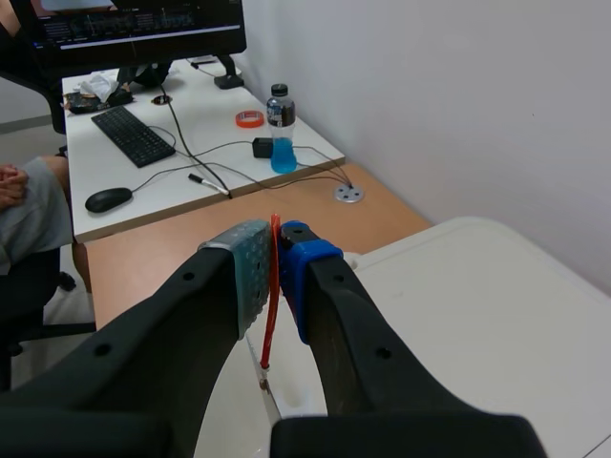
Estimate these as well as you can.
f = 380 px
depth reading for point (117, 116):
120.1 cm
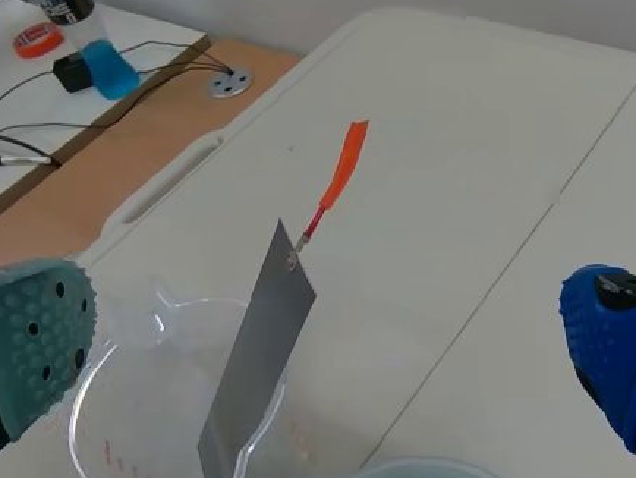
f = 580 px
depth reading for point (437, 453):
27.9 cm
